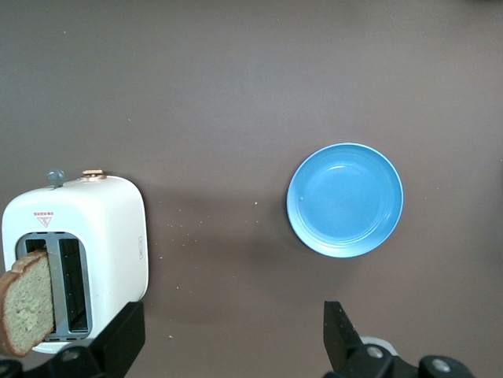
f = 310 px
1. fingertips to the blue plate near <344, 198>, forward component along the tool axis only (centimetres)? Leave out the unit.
37.5
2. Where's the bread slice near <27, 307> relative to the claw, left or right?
left
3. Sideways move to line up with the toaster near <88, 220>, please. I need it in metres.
left by 0.195
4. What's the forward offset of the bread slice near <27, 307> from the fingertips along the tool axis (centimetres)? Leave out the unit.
18.2
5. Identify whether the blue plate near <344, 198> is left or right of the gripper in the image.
right
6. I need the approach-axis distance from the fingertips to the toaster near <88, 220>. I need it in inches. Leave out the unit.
8.3
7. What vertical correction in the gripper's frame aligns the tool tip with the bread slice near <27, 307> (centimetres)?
down by 8.9
